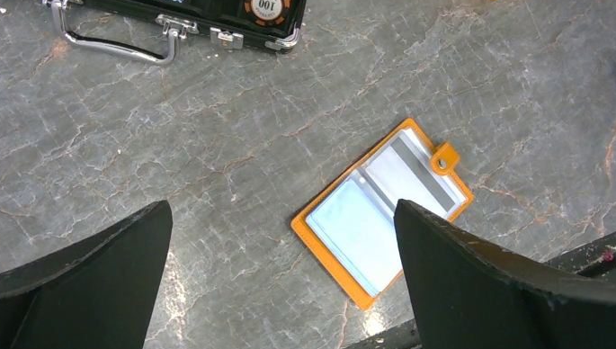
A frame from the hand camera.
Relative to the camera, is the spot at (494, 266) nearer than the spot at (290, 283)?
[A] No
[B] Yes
[B] Yes
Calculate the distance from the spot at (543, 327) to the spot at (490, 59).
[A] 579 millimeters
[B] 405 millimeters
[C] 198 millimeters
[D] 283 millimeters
[B] 405 millimeters
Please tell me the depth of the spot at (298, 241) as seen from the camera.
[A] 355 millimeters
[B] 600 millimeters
[A] 355 millimeters
